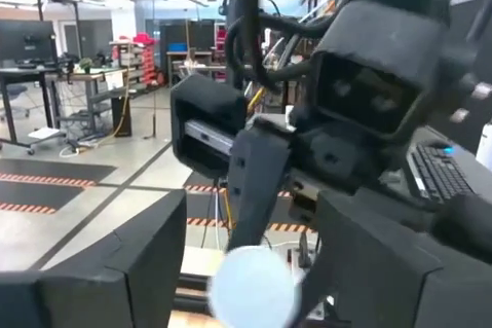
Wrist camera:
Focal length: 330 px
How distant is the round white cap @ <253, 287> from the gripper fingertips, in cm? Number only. 2.6
